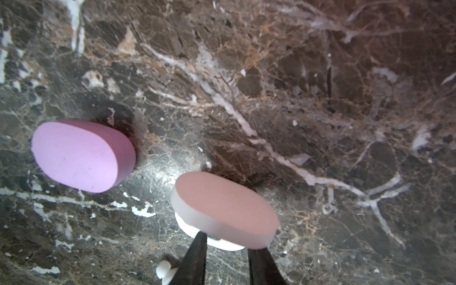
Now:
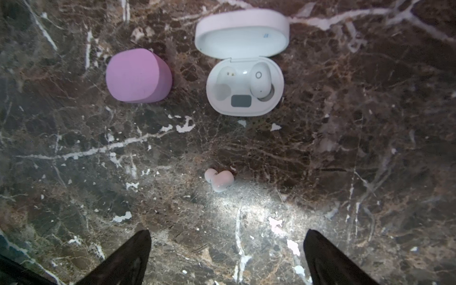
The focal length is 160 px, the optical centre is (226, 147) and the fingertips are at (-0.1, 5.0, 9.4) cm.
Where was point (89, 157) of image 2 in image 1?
[0, 197]
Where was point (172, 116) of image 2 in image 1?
[128, 195]
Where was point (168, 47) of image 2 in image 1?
[136, 119]
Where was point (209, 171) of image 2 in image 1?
[164, 264]
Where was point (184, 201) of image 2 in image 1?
[129, 276]
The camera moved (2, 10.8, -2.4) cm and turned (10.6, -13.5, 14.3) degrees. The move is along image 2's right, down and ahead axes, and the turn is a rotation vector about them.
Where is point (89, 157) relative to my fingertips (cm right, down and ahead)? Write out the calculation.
In image 1: (0, 197)
Lens distortion: small
Without the rotation = (0, 197) rotated by (-10.6, 13.5, -14.3) degrees = (90, 258)
Shift in y = 258 - 157 = 101 px
Pixels from centre = 258 - 147 = 111 px
Depth = (focal length * move down - pixels from centre * move ahead) / shift = (160 * 10.8 - 111 * (-2.4)) / 101 = (1728 - (-266.4)) / 101 = 1994.4 / 101 = 19.7 cm
Right of the camera = (x - centre x) * depth / focal length = (89 - 226) * 19.7 / 160 = -16.9 cm
Down from the camera = (y - centre y) * depth / focal length = (157 - 147) * 19.7 / 160 = 1.2 cm
Offset = (right, down, depth) - fingertips = (-16.9, 1.2, 19.7) - (-0.1, 5.0, 9.4) = (-16.8, -3.8, 10.3) cm
Between the fingers? no
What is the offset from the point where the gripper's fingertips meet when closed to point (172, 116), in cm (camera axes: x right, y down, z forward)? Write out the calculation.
In image 1: (128, 195)
Lens distortion: small
Without the rotation = (128, 195) rotated by (-10.6, 13.5, -14.3) degrees = (186, 241)
Shift in y = 241 - 116 = 125 px
Pixels from centre = 241 - 147 = 94 px
Depth = (focal length * move down - pixels from centre * move ahead) / shift = (160 * 10.8 - 94 * (-2.4)) / 125 = (1728 - (-225.6)) / 125 = 1953.6 / 125 = 15.6 cm
Right of the camera = (x - centre x) * depth / focal length = (172 - 226) * 15.6 / 160 = -5.3 cm
Down from the camera = (y - centre y) * depth / focal length = (116 - 147) * 15.6 / 160 = -3.0 cm
Offset = (right, down, depth) - fingertips = (-5.3, -3.0, 15.6) - (-0.1, 5.0, 9.4) = (-5.2, -8.0, 6.2) cm
Between the fingers? no
